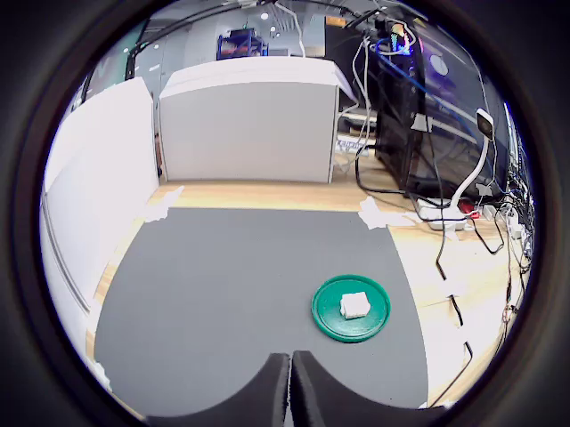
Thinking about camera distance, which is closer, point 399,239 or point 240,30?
point 399,239

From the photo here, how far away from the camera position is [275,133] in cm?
41.0

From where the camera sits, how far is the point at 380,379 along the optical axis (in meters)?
0.16

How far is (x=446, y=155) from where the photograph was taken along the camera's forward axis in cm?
37.4

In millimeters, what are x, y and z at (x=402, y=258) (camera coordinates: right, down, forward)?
(153, 51, 303)

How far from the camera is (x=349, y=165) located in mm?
536

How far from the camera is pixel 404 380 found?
15.4 centimetres

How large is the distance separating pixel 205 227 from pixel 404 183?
0.36m

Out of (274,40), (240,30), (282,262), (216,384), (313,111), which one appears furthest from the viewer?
(274,40)

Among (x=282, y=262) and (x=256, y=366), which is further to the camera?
(x=282, y=262)

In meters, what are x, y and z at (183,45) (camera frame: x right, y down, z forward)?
(-1.922, -3.251, 2.799)

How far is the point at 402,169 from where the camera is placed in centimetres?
43.1

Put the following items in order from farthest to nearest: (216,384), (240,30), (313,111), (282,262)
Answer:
(240,30) > (313,111) > (282,262) > (216,384)

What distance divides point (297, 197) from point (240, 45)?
396.1 cm

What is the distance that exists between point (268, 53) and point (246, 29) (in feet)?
2.62

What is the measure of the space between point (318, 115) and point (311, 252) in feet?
0.74

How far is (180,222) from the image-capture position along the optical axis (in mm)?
360

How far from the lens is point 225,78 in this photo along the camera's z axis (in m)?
0.35

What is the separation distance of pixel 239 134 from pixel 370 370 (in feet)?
1.33

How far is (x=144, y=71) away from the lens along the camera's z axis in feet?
6.91

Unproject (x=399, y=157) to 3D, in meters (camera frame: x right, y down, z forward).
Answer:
(0.221, -0.126, 0.438)

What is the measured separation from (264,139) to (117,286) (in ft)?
1.14

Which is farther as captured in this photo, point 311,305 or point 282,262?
point 282,262
